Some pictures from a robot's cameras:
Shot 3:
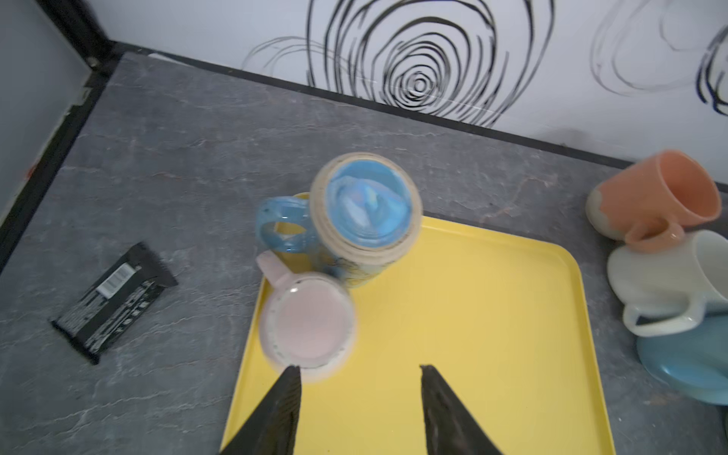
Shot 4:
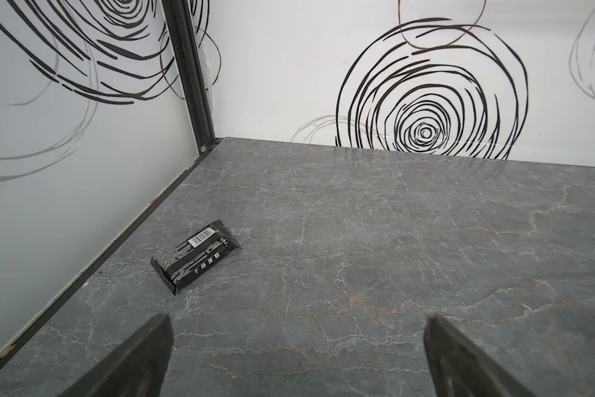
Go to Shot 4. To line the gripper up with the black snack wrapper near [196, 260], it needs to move ten centimetres left.
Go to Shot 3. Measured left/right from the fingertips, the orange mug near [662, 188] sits thirty-five centimetres right.
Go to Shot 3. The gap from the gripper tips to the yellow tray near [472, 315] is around twenty-four centimetres.
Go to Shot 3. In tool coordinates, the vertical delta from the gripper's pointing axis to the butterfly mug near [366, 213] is two centimetres up.
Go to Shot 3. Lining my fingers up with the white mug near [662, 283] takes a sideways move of thirty-five centimetres right.
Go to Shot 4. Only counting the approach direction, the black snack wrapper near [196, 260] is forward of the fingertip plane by fourteen centimetres.
